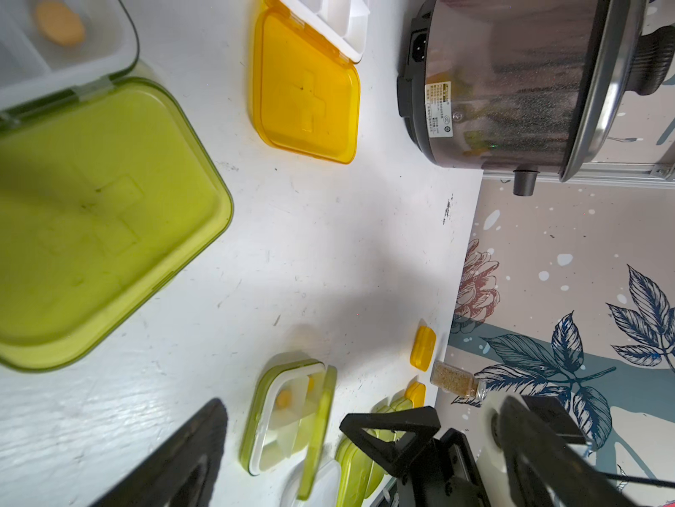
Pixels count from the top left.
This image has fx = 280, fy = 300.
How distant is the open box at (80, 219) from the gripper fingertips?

12.5 centimeters

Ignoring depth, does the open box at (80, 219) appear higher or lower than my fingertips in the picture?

higher

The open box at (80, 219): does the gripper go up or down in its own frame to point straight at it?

up

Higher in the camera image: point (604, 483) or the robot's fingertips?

the robot's fingertips

